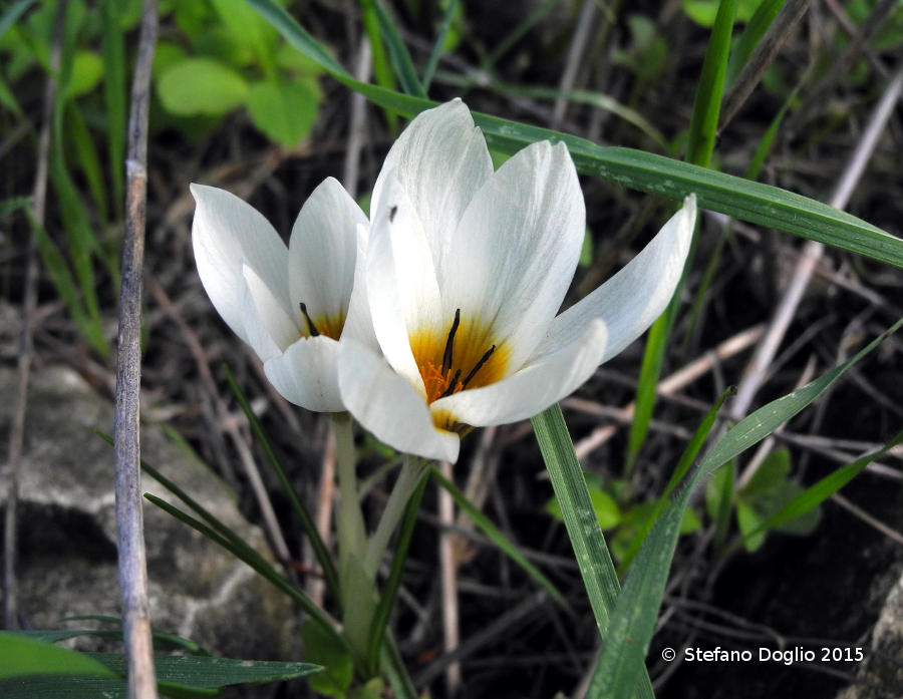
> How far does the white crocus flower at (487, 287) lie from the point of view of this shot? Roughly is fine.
15cm from the camera.
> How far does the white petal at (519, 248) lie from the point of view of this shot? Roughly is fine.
15cm from the camera.
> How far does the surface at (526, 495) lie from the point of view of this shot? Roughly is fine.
21cm from the camera.
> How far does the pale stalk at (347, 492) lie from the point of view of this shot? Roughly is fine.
16cm from the camera.
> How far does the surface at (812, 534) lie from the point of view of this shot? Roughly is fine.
19cm from the camera.
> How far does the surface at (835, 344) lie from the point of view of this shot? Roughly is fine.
22cm from the camera.
